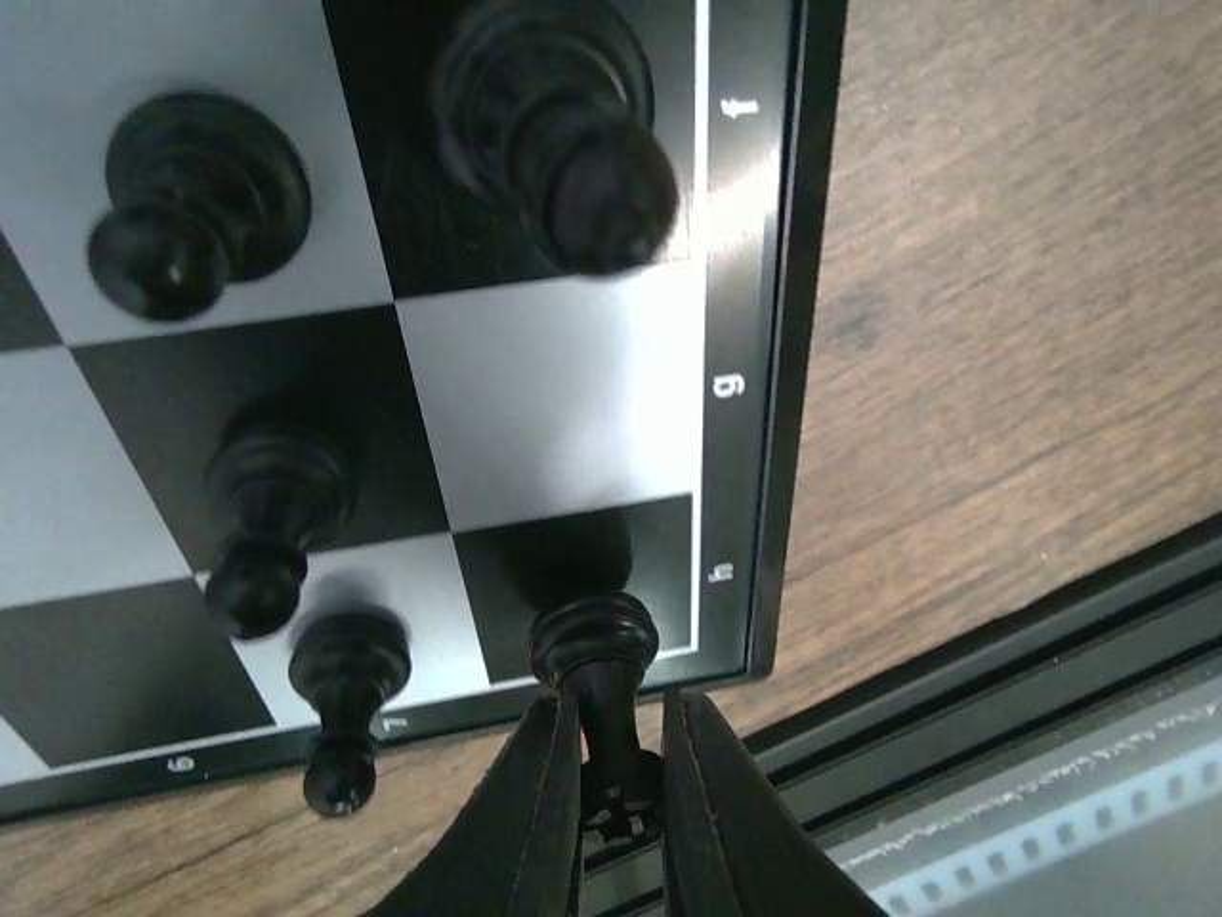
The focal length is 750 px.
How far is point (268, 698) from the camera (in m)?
0.11
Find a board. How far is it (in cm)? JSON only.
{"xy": [531, 411], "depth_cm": 8.7}
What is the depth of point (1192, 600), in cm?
16.7
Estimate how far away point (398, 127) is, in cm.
6.6
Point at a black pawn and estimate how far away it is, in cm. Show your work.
Position in the image: (350, 663)
Opposite edges: (342, 614), (366, 802)
Apparent size = √((366 − 342)² + (802 − 614)²) = 190 px
Actual size ≈ 2.4 cm
Distance from the camera = focal length × actual size ÷ apparent size = 750 × 2.4 ÷ 190 = 9.5 cm
